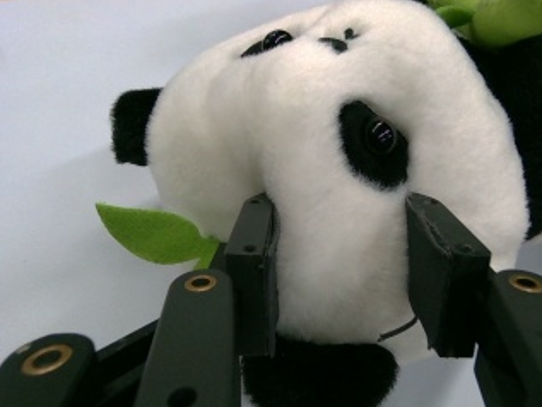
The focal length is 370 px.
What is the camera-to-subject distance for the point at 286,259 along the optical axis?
0.099m

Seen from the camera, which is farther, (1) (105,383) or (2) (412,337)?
(2) (412,337)

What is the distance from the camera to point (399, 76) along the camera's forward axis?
11.2 cm

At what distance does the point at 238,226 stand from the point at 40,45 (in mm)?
241

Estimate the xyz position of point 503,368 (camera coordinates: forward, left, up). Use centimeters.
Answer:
(6.0, -4.0, -2.9)

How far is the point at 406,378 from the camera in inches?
5.87

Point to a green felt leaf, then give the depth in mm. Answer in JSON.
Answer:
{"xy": [156, 231], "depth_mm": 137}

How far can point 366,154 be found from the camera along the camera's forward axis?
0.319 ft

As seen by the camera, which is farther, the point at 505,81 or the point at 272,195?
the point at 505,81

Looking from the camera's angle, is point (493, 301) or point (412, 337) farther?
point (412, 337)

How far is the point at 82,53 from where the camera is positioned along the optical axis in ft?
0.828

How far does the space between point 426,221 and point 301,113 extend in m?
0.049

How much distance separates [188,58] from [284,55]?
0.178 m

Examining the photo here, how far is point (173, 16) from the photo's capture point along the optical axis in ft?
1.002

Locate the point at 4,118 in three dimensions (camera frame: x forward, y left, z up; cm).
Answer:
(20.5, 13.7, 4.4)

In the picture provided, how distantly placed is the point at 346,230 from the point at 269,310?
0.110 feet

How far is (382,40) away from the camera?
114 mm

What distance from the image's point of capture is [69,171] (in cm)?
19.0
